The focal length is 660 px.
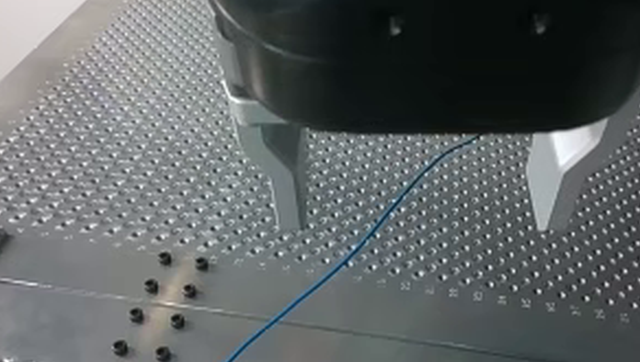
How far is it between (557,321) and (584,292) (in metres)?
0.045

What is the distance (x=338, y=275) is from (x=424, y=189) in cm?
14.7

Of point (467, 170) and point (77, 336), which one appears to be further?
point (467, 170)

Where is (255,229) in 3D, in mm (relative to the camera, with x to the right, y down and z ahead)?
(-56, 42, 584)

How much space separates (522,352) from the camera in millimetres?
493

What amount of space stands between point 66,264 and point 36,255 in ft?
0.088

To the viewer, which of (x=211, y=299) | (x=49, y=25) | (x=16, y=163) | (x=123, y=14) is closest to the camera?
(x=211, y=299)

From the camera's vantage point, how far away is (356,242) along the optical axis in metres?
0.577

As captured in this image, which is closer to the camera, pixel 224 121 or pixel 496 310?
pixel 496 310

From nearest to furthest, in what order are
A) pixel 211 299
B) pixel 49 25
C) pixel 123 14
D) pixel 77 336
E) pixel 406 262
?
1. pixel 77 336
2. pixel 211 299
3. pixel 406 262
4. pixel 123 14
5. pixel 49 25

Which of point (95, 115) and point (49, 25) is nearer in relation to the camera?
point (95, 115)

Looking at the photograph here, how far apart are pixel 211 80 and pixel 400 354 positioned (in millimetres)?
422

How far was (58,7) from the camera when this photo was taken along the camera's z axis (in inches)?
68.75

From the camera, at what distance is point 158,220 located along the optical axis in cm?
58.6

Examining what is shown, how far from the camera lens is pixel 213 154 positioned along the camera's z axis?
0.667 metres

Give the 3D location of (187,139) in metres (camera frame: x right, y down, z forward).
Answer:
(-0.133, -0.042, 0.685)

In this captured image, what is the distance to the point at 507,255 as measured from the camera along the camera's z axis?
1.894 ft

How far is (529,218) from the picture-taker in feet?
2.008

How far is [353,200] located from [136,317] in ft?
0.728

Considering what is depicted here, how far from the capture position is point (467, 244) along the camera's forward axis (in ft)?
1.914

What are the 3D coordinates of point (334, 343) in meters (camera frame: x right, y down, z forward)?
(0.011, 0.120, 0.491)

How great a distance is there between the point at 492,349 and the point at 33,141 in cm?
46.8

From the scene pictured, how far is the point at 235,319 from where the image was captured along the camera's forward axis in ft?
1.658
